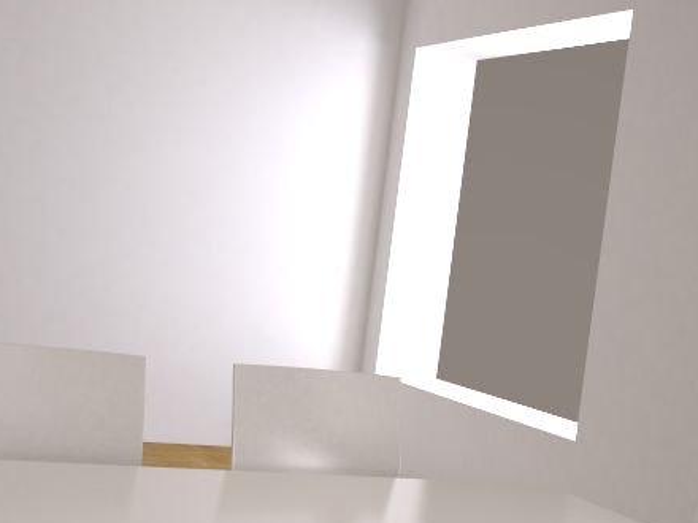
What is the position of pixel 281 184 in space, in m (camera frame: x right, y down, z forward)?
(-0.39, -0.44, 8.32)

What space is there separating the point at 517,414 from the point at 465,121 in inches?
85.7

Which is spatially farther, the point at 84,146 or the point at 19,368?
the point at 84,146

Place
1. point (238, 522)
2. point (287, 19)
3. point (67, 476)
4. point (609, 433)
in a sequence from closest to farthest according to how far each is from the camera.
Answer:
point (238, 522) → point (67, 476) → point (609, 433) → point (287, 19)

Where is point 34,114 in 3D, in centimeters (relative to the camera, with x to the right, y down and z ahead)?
(-167, -78, 779)

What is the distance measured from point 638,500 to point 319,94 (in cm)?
359

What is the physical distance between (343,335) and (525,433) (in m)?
2.12

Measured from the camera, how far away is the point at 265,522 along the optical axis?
271 centimetres

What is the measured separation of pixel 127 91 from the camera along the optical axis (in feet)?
26.1

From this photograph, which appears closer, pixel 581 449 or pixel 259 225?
pixel 581 449

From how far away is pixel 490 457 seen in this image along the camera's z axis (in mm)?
6913

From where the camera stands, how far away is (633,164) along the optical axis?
6021 mm

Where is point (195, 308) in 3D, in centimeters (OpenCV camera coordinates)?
(-87, 27, 817)

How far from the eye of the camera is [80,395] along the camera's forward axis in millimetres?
3522

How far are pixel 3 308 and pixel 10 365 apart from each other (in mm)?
4421

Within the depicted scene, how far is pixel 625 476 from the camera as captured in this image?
228 inches

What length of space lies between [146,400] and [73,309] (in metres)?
0.66

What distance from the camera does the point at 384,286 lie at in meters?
8.37

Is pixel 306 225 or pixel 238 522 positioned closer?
pixel 238 522

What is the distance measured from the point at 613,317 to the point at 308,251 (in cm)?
276

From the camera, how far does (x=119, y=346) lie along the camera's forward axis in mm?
8027

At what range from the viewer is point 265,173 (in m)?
8.28

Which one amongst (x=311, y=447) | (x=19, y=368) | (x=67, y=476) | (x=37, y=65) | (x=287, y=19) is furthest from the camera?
(x=287, y=19)
